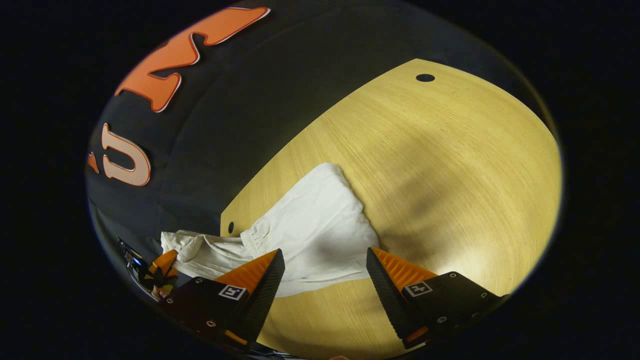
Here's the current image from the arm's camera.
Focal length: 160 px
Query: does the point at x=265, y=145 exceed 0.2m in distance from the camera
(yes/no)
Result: Yes
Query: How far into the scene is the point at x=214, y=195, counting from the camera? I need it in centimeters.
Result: It's about 55.2cm away.
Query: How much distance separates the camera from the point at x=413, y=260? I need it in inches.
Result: Its depth is about 6.8in.
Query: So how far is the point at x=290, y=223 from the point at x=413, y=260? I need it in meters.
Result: Just about 0.234m.
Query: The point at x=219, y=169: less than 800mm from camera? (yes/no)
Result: Yes
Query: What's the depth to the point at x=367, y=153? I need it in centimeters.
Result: 30.3cm, roughly.
